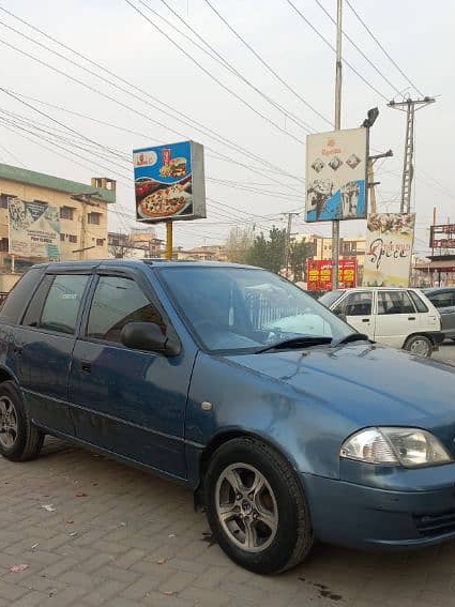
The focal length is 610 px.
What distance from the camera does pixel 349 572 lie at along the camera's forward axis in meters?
3.17

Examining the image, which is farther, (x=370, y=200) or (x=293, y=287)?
(x=370, y=200)

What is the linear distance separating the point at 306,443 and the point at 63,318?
2.47 meters

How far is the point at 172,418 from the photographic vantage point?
348 centimetres

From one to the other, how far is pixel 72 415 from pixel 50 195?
165 feet

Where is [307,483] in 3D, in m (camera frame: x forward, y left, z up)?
(2.83, -0.38, -0.86)

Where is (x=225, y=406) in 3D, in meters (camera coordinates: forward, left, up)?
(3.21, 0.01, -0.55)

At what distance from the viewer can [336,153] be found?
17.8 meters

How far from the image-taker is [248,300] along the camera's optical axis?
411cm

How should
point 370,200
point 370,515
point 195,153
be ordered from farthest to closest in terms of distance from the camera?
1. point 370,200
2. point 195,153
3. point 370,515

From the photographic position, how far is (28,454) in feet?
16.8

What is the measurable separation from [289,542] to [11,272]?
44.7 m

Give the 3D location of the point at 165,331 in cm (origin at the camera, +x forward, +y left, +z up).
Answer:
(370, 38, -17)

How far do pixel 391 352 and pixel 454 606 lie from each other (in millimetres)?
1619

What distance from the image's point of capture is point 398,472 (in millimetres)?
2692

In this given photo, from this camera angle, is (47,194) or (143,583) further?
(47,194)

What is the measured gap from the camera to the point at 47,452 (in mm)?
5498

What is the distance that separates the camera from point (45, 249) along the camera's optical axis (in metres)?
44.8

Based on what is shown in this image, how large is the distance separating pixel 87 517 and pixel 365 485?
2.10m

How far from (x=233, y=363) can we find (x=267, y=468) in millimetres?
647

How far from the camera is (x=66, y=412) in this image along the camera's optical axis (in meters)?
4.37

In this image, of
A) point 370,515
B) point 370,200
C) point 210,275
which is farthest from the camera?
point 370,200

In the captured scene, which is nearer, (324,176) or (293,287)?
(293,287)
